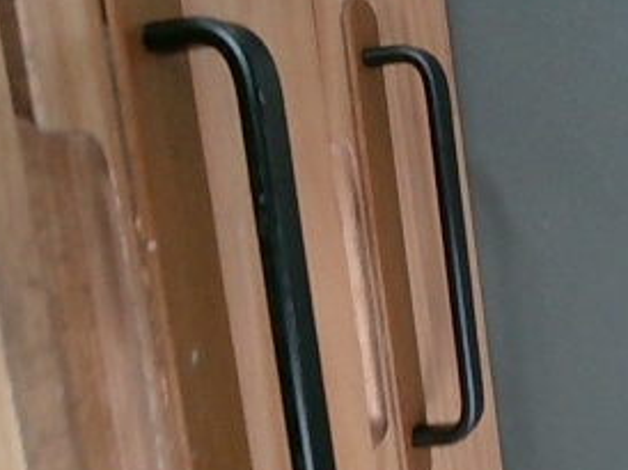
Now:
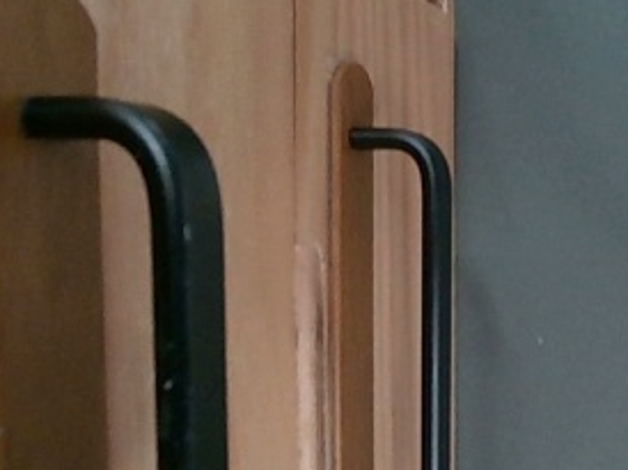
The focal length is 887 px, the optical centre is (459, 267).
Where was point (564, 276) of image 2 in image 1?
[559, 166]
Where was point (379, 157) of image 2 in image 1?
[388, 73]
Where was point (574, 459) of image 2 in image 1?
[586, 322]
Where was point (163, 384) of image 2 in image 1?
[258, 200]
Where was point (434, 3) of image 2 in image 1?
out of view
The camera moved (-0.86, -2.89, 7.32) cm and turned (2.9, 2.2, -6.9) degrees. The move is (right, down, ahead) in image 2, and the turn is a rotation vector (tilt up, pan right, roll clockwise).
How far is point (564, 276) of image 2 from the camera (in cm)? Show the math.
Same point in image 1: (559, 166)
Lens distortion: small
Corrected for the turn = (559, 166) rotated by (-2.9, -2.2, 6.9) degrees = (533, 222)
Parallax in y = 222 - 276 = -54 px
Pixels from centre = 222 - 267 = -45 px
Depth = (focal length * move down - pixels from centre * move ahead) / parallax = (887 * (-2.89) - (-45) * 7.32) / (-54) = (-2563.43 - (-329.4)) / (-54) = -2234.03 / (-54) = 41.4 cm
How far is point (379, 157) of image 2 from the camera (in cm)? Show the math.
Same point in image 1: (388, 73)
Lens distortion: small
Corrected for the turn = (388, 73) rotated by (-2.9, -2.2, 6.9) degrees = (376, 110)
Parallax in y = 110 - 157 = -47 px
Pixels from centre = 110 - 267 = -157 px
Depth = (focal length * move down - pixels from centre * move ahead) / parallax = (887 * (-2.89) - (-157) * 7.32) / (-47) = (-2563.43 - (-1149.24)) / (-47) = -1414.19 / (-47) = 30.1 cm
